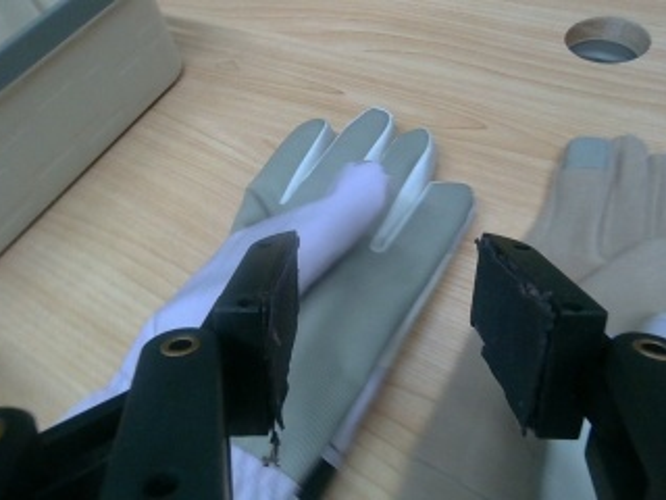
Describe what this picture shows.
A black two-jawed gripper is held above a light wood-grain surface where a grey and lilac glove and a beige glove are lying, with part of a pale box-like object at the upper left.
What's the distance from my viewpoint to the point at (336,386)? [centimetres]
approximately 17.5 cm
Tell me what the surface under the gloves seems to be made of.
Wood or wood-look laminate
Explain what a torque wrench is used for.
It is used to tighten nuts and bolts to a specific torque.
